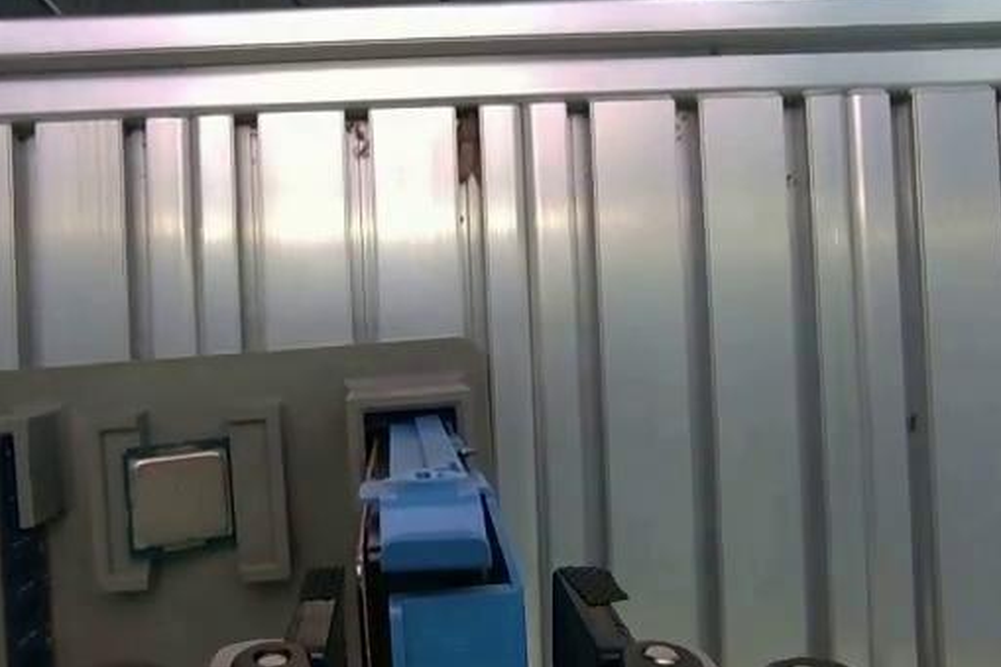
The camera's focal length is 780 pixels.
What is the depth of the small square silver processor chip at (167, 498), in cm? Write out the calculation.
Real size ≈ 3.2 cm
Opposite edges: (130, 502), (228, 494)
Size in pixels = √((228 − 130)² + (502 − 494)²) = 98 px
Distance from the camera = focal length × real size / size in pixels = 780 × 3.2 / 98 = 25.5 cm
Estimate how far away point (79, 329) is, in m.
0.279
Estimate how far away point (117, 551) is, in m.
0.260
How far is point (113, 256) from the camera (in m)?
0.280
